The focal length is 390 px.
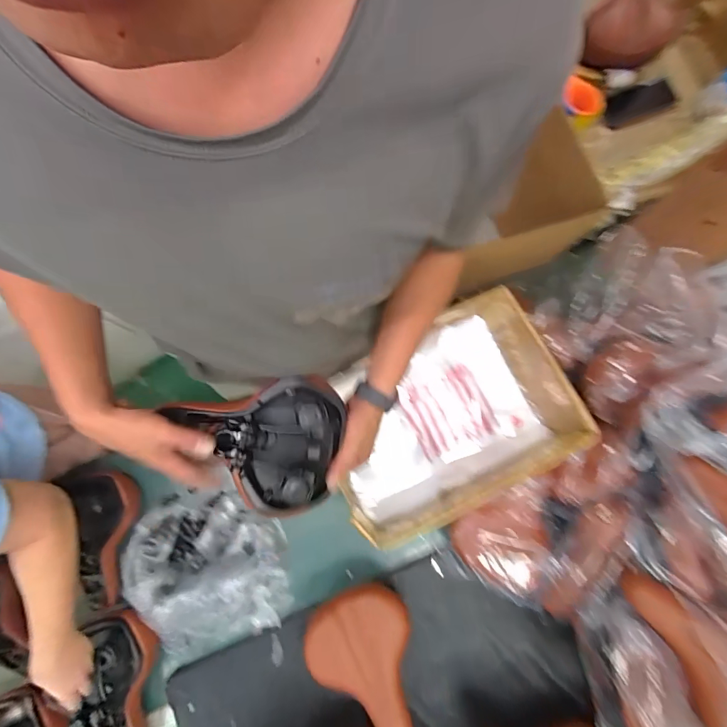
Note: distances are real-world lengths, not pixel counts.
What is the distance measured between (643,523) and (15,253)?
2.764 feet

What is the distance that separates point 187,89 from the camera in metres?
0.170

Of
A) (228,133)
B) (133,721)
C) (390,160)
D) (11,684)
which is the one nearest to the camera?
(228,133)

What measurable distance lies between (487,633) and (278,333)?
75.7cm

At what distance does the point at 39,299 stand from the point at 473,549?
2.407 ft

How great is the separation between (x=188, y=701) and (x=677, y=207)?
4.230 ft

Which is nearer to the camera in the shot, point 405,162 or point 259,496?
point 405,162

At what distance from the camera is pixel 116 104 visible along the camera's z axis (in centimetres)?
16.7

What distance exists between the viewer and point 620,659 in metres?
0.545

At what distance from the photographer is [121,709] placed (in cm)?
68.5

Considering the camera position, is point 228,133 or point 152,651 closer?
point 228,133

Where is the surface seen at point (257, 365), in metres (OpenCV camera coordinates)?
(-0.120, 0.002, 0.440)

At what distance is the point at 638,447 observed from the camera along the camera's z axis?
0.608 meters

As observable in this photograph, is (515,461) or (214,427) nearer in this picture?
(214,427)

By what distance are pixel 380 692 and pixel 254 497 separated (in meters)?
0.432

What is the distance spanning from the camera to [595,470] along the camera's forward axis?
695 millimetres

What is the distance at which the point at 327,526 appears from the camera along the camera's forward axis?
2.701 ft

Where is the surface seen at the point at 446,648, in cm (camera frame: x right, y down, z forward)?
(16.2, 55.4, 75.3)

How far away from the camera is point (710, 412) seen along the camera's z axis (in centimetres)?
50.2

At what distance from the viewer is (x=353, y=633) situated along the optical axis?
66.2 cm

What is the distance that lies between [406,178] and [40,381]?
1.339 meters

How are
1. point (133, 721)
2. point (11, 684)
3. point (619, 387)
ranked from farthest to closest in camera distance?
point (11, 684) → point (133, 721) → point (619, 387)

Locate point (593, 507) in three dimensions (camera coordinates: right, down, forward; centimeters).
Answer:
(40.9, 25.6, 68.7)
